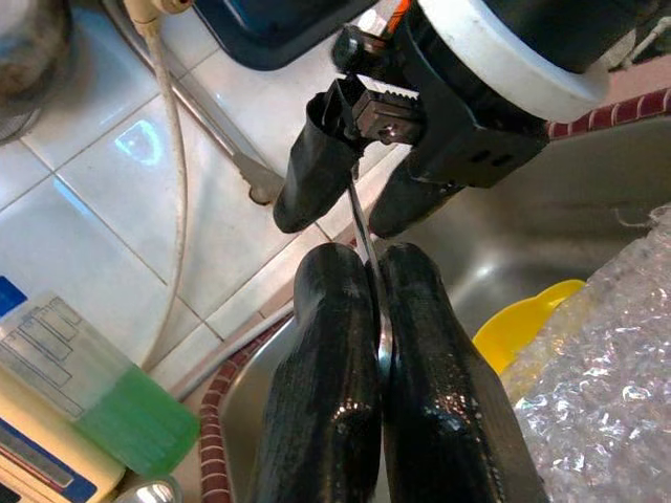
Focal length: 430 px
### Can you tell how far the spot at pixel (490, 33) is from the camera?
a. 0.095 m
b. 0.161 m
a

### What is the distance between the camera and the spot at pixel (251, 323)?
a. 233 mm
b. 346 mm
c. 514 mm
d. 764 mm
c

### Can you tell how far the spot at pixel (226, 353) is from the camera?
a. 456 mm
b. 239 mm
a

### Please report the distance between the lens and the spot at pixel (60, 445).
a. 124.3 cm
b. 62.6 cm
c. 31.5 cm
c

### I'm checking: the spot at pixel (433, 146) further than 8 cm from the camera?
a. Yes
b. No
a

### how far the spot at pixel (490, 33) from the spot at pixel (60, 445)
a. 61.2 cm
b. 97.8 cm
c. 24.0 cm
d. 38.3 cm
d

